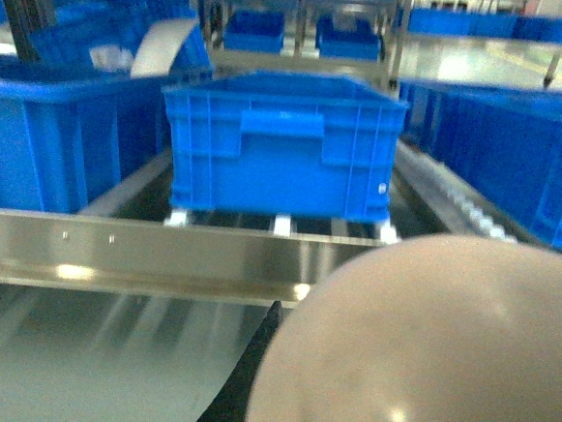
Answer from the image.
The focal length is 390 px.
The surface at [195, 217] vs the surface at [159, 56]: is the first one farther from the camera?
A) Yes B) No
B
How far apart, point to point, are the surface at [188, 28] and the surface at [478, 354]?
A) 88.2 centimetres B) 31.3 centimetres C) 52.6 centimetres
A
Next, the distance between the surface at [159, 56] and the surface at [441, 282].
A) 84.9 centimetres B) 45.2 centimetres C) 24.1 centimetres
A
